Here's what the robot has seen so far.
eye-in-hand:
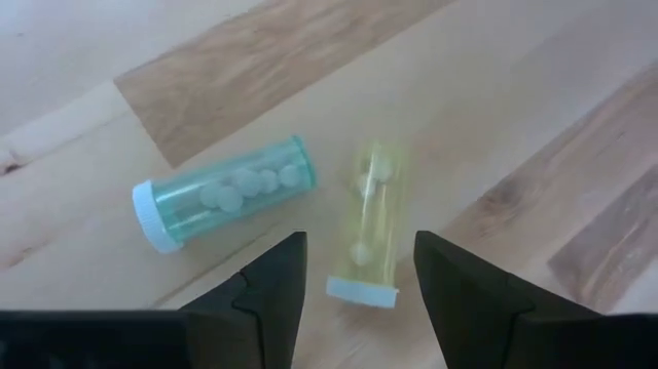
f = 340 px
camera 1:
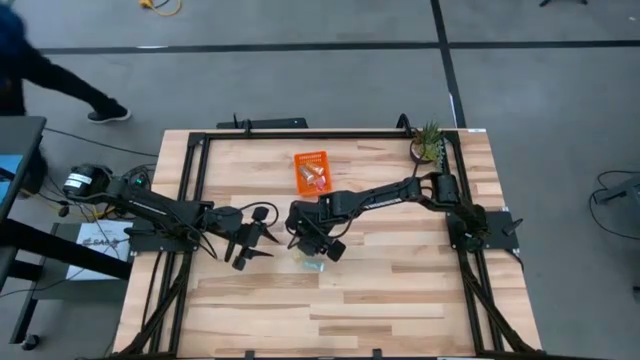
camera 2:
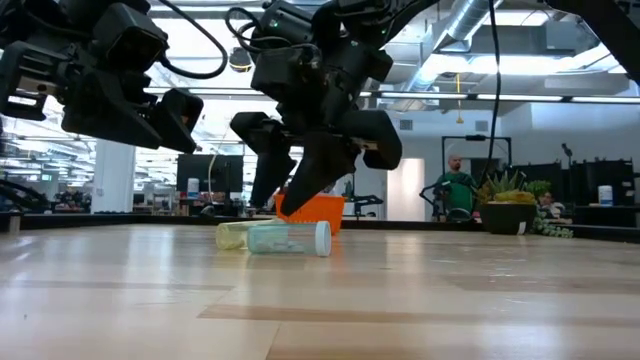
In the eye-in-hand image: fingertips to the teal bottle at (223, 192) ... 0.050 meters left, then 0.009 meters up, then 0.020 meters forward
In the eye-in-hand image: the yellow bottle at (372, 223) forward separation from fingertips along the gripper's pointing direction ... 0.037 meters
